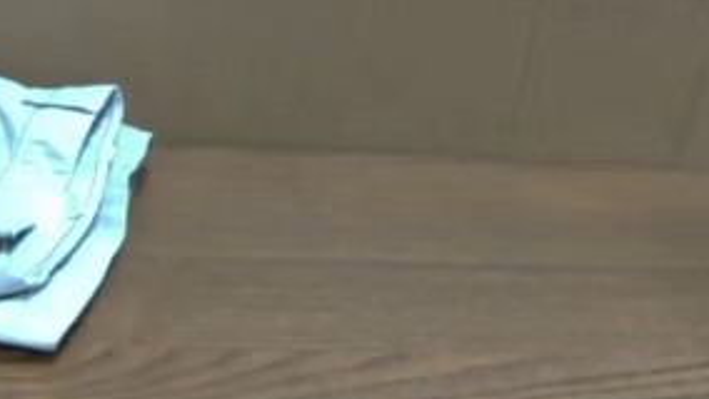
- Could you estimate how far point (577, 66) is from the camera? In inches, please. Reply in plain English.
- The camera is separated from point (577, 66) by 24.6 inches.
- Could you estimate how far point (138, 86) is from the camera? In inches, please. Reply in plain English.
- The camera is separated from point (138, 86) by 23.7 inches.
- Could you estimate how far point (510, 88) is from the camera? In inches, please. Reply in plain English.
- The camera is separated from point (510, 88) by 24.8 inches.
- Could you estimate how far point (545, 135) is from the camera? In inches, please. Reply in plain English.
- The camera is separated from point (545, 135) by 25.6 inches.
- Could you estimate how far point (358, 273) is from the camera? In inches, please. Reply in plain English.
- The camera is separated from point (358, 273) by 18.6 inches.
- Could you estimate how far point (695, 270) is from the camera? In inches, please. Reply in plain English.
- The camera is separated from point (695, 270) by 20.4 inches.
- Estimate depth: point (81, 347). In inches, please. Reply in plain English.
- In this image, the depth of point (81, 347) is roughly 15.2 inches.
